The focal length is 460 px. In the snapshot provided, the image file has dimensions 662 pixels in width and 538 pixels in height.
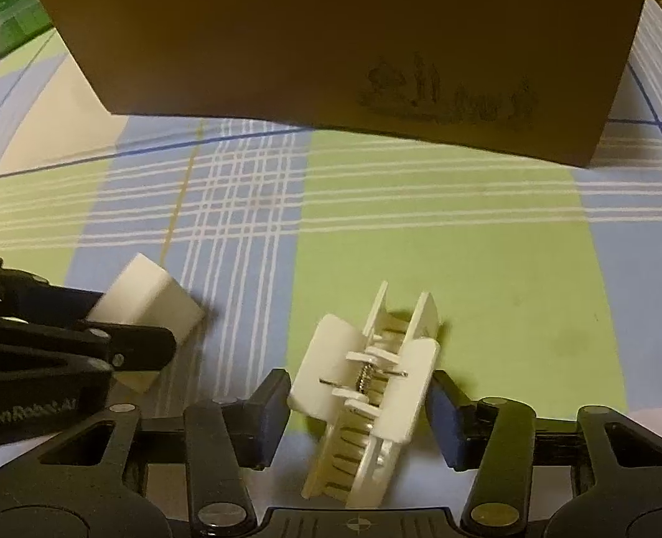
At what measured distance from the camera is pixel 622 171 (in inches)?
8.16

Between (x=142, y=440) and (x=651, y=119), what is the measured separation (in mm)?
295

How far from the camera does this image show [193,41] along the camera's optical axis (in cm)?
21.8

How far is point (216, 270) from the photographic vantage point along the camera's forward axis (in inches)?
8.72

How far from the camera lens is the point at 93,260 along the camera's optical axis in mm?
240

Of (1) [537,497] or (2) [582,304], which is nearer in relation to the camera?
(1) [537,497]

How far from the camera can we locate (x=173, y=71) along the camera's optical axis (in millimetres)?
244

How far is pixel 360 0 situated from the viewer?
17.2cm

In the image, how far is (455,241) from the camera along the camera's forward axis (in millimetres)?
206

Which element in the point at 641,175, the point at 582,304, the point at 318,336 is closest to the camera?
the point at 318,336

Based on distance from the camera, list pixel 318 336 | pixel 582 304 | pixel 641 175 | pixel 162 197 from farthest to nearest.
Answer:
1. pixel 162 197
2. pixel 641 175
3. pixel 582 304
4. pixel 318 336

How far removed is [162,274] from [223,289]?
0.144ft

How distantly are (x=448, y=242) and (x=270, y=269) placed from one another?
0.083m

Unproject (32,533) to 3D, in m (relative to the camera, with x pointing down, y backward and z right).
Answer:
(0.033, -0.042, -0.038)

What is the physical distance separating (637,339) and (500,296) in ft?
0.217

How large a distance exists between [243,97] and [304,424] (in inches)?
7.06

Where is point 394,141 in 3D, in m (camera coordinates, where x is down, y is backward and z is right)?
(-0.068, -0.240, 0.033)

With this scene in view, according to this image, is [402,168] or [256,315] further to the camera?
[402,168]

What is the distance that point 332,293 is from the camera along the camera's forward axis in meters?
0.205

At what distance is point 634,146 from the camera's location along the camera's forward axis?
21.3cm

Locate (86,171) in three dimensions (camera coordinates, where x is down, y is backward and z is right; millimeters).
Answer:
(-65, -278, -164)

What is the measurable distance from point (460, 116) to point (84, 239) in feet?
0.718
